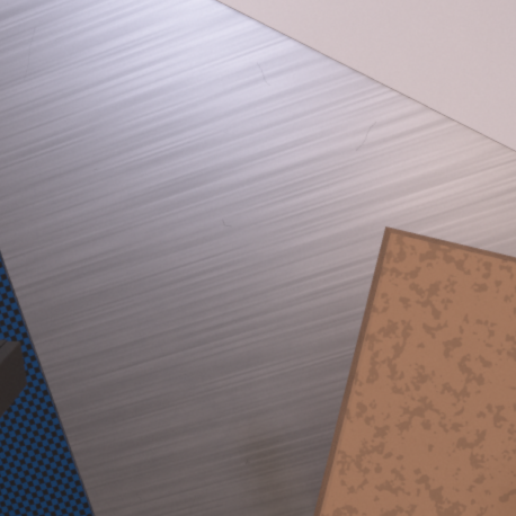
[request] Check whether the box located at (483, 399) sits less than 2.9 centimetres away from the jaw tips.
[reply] nope
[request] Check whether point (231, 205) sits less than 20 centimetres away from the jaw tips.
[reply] yep
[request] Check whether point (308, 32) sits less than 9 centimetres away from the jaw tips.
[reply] nope
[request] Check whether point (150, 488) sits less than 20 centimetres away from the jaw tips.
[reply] yep
